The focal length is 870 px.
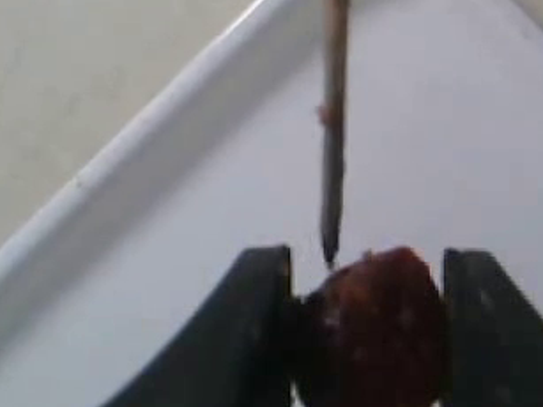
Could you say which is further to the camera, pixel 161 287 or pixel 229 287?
pixel 161 287

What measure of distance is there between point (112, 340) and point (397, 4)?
0.398ft

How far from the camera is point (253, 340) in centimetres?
9.3

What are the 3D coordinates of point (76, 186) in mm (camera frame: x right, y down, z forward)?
(-52, -5, 244)

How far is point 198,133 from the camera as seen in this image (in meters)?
0.238

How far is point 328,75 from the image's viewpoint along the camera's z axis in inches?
8.95

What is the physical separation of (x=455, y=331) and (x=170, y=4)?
0.521 ft

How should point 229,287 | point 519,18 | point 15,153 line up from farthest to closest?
1. point 15,153
2. point 519,18
3. point 229,287

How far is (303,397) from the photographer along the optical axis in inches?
4.60

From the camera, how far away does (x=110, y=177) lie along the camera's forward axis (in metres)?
0.243

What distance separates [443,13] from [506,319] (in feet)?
0.446

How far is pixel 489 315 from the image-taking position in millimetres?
97

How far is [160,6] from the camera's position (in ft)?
0.787

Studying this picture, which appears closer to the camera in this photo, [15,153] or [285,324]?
[285,324]

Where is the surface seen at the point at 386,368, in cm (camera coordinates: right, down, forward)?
(1.4, 2.0, 11.0)

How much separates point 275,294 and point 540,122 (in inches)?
5.17

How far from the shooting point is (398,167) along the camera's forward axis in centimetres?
22.5

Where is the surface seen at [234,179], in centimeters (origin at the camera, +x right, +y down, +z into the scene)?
(-1.0, -0.7, 23.9)

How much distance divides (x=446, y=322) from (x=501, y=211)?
0.114 metres

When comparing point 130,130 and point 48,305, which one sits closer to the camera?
point 130,130

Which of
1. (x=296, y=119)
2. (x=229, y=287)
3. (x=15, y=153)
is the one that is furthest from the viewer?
(x=15, y=153)

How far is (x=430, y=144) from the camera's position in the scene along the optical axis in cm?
22.2

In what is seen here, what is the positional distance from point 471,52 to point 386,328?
122mm
